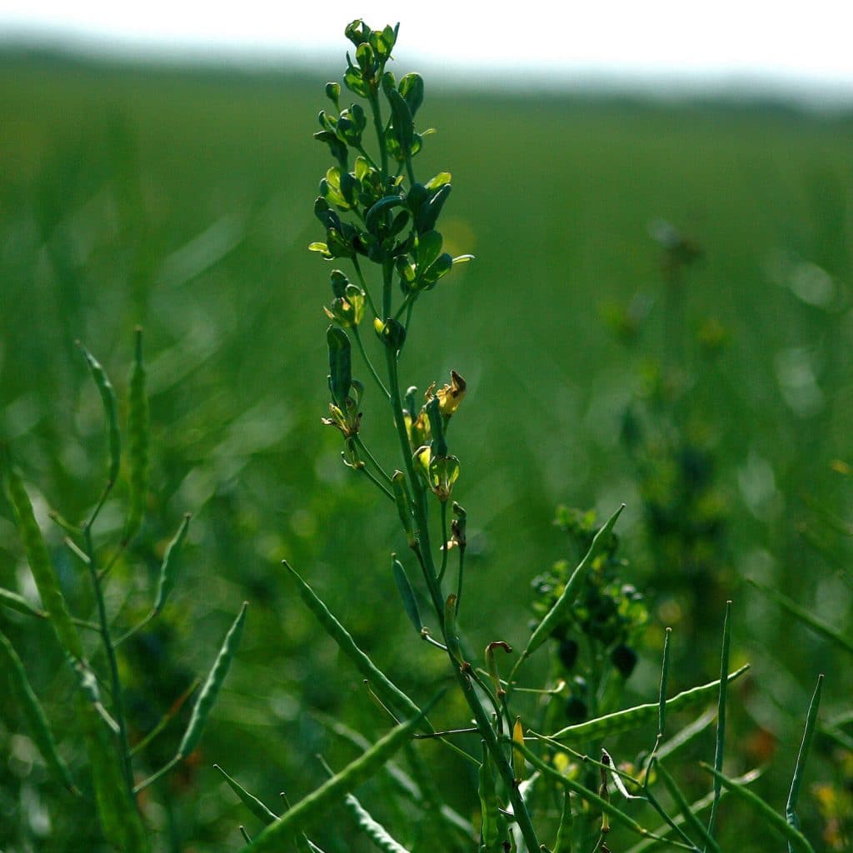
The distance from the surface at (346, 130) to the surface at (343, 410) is 3.3 inches.
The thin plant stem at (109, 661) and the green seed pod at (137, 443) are 2.6 inches apart.
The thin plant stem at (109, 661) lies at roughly 16.4 inches from the camera.
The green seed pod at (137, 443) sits 17.3 inches from the camera.
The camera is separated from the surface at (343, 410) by 16.1 inches.
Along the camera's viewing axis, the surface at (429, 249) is 16.3 inches out.
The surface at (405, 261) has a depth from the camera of 16.4 inches.
